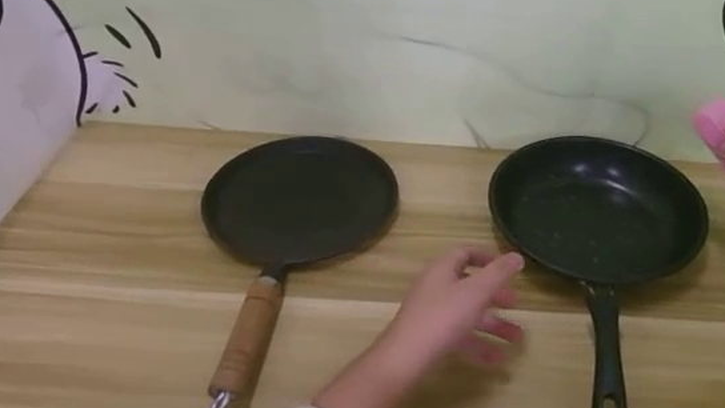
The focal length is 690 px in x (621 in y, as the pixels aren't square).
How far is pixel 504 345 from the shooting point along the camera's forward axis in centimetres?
57.1

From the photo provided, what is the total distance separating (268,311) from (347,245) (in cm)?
10.8

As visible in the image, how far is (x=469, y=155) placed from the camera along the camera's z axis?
780 millimetres

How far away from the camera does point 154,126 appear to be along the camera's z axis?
0.838 meters

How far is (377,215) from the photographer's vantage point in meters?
0.704

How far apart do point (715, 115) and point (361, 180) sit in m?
0.361

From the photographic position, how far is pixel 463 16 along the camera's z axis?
25.84 inches

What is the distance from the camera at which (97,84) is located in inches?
31.86

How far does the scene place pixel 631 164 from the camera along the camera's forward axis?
2.254ft

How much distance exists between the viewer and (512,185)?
0.725 meters

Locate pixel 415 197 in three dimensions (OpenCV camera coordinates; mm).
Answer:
(56, -8, 720)

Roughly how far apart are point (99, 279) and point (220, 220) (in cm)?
11.3

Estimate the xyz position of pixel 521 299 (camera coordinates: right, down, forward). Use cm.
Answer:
(14.2, 9.4, 62.0)

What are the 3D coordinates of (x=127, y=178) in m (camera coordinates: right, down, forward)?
(-0.236, -0.033, 0.763)

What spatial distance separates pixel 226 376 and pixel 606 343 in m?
0.285

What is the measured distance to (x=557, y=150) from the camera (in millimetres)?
712
